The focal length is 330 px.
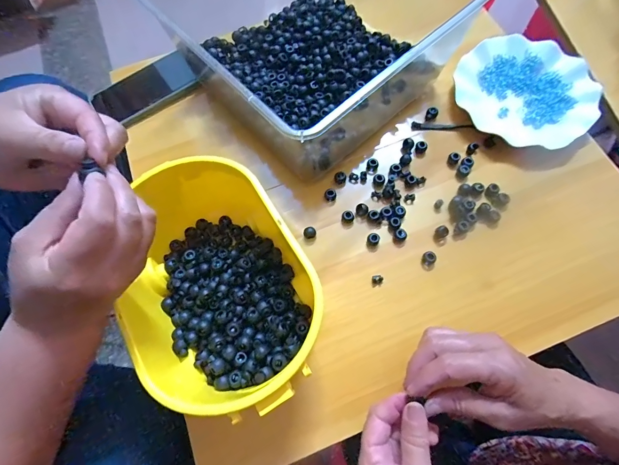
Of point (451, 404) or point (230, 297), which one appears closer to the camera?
point (451, 404)

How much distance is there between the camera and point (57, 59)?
129.5 cm

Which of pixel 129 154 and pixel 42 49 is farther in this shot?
pixel 42 49

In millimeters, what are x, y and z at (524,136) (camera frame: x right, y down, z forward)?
(285, -128, 436)

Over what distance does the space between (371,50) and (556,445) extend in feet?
1.743

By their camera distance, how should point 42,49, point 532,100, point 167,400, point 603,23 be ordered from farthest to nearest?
point 42,49 → point 603,23 → point 532,100 → point 167,400

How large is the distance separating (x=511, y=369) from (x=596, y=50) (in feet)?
2.072

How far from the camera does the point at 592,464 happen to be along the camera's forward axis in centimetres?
32.7

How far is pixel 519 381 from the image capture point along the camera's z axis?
255mm

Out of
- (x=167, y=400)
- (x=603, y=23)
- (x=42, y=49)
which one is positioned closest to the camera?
(x=167, y=400)

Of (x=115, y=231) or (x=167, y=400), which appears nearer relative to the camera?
(x=115, y=231)

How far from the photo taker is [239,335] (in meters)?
0.334

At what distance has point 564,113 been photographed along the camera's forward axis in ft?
1.451

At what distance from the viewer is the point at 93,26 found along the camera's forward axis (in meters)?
1.313

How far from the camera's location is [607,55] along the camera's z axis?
0.557 meters

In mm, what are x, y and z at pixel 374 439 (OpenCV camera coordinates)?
(56, 181, 287)

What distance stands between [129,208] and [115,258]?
3.6cm

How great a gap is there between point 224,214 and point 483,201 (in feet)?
1.065

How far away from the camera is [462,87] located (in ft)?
1.518

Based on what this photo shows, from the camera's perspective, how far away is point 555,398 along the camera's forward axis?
264mm

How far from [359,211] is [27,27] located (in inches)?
63.45

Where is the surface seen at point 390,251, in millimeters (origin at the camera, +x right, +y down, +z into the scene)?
(101, 24, 410)

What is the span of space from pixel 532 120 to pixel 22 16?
1723 millimetres
